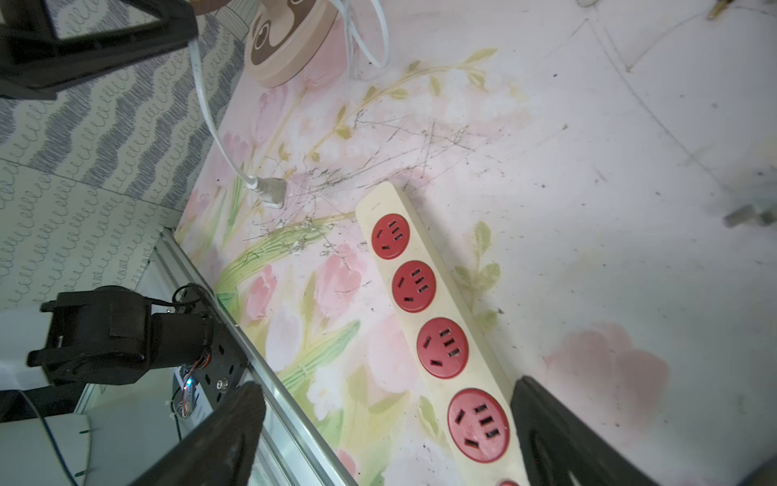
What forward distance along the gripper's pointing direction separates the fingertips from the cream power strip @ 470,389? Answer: 5.3cm in the pointing direction.
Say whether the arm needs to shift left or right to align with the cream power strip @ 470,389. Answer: Right.
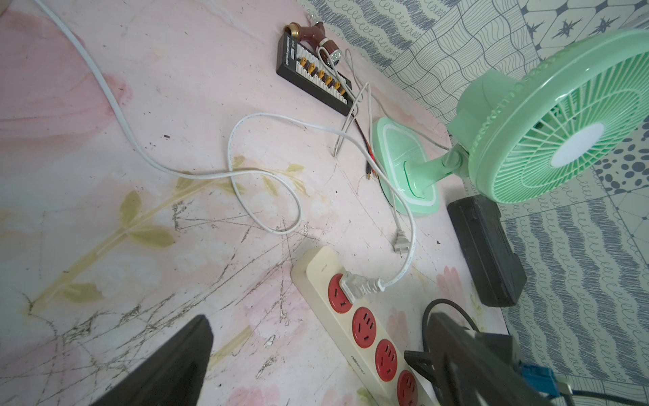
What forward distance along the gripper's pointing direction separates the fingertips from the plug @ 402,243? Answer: 24.7cm in the pointing direction.
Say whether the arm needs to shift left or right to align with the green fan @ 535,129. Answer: Right.
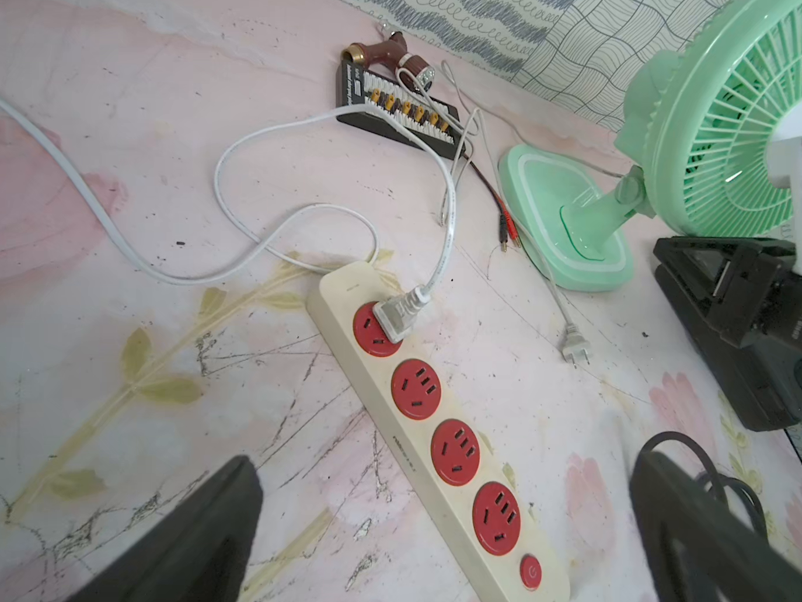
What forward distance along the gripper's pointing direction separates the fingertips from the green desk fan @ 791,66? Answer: 23.5cm in the pointing direction.
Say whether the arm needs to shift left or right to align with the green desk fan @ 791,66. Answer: Right.
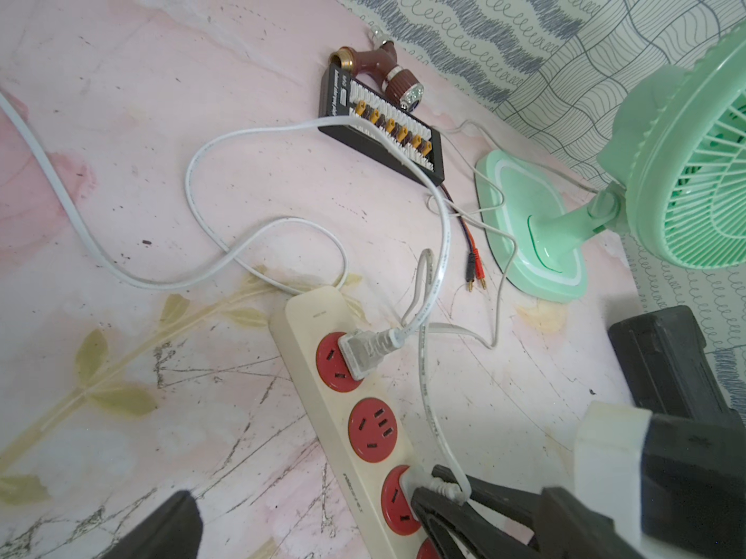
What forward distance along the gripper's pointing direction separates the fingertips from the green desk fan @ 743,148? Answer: 22.6cm in the pointing direction.
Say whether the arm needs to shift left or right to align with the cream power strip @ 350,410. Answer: Left.
